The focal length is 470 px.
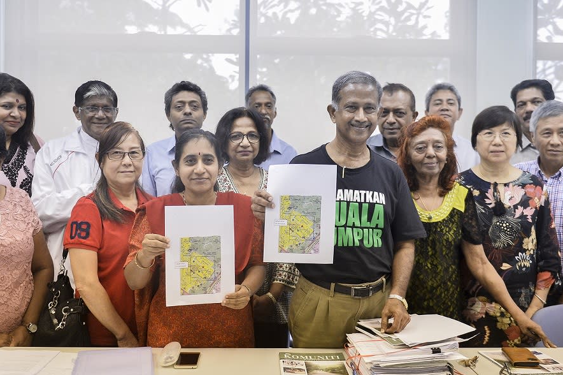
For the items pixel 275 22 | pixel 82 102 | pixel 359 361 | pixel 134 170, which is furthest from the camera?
pixel 275 22

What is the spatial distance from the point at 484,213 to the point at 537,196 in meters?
0.36

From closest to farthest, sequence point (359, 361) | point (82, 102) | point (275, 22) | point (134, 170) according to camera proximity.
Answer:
point (359, 361)
point (134, 170)
point (82, 102)
point (275, 22)

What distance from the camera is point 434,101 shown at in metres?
3.75

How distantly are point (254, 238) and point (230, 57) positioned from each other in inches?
77.5

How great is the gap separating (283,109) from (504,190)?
181cm

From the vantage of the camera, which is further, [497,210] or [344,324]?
[497,210]

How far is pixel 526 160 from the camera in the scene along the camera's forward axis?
3266mm

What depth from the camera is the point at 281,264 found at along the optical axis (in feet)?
8.79

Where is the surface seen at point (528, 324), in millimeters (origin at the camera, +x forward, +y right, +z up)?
(2496, 1291, -718)

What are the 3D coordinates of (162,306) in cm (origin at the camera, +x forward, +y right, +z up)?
(223, -57, -57)

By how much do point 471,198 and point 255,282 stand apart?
1285 mm

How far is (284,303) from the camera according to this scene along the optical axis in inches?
108

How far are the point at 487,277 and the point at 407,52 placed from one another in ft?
6.92

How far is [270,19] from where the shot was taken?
386 cm

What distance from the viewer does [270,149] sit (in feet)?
10.3

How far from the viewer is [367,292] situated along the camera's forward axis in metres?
2.24

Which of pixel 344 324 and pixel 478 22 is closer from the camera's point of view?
pixel 344 324

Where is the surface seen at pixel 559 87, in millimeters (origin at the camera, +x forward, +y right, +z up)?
(4004, 2346, 843)

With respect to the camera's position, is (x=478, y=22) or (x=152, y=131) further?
(x=478, y=22)

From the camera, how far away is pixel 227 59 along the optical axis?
12.4 ft

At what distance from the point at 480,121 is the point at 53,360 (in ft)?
8.69

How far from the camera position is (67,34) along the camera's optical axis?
11.8 feet
